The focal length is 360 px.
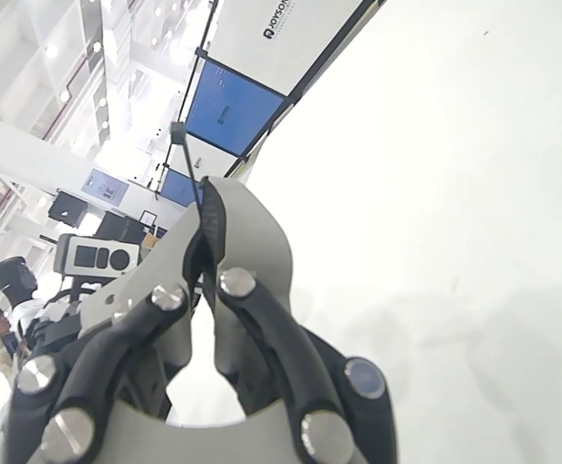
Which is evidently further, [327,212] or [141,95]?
[141,95]

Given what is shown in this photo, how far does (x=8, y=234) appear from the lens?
21.168ft

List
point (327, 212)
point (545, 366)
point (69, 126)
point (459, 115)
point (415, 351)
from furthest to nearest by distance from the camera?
1. point (69, 126)
2. point (327, 212)
3. point (459, 115)
4. point (415, 351)
5. point (545, 366)

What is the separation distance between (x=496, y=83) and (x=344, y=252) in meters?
0.148

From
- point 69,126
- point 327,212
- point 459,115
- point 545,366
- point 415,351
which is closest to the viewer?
point 545,366

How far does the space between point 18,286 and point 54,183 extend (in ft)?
14.038

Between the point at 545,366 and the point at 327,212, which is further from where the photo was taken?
the point at 327,212

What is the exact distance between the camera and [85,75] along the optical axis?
6.748 m

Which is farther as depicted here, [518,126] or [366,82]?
[366,82]

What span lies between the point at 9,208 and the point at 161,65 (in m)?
4.776

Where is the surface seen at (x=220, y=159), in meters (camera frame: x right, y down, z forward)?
(-0.829, -1.044, 4.516)

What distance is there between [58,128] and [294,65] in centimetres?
624.7

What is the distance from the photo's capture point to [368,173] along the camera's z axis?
31.4 cm

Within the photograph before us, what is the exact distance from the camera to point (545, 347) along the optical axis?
0.490 ft

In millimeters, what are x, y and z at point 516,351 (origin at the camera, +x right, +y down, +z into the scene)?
(88, 44, 157)

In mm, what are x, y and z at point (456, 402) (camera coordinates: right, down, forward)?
(71, 70, 167)

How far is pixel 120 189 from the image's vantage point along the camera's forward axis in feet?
17.113

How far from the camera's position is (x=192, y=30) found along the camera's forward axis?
23.820 ft

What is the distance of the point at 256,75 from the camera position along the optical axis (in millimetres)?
3079

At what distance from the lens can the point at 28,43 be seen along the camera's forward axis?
17.536ft

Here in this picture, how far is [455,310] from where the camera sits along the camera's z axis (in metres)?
0.187

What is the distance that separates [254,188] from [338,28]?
7.909ft

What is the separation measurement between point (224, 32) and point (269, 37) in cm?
38.9
